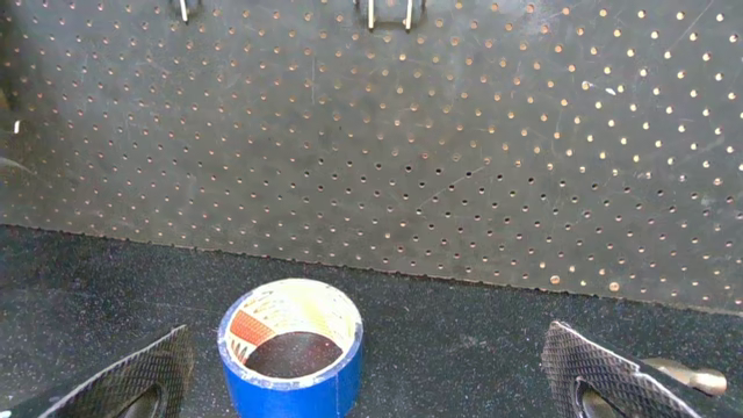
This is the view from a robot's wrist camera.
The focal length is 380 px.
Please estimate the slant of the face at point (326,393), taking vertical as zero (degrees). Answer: 1
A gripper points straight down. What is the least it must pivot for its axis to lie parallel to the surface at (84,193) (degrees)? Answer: 9
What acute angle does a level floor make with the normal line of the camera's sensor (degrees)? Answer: 28
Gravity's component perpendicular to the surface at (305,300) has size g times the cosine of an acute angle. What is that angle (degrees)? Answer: 88
